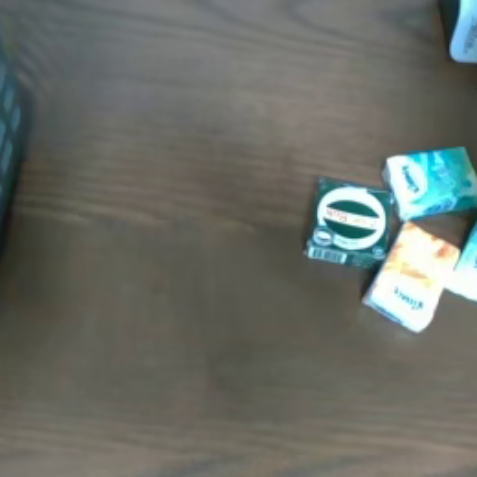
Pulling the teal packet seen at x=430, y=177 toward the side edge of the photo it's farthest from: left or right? left
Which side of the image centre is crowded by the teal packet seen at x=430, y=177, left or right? right
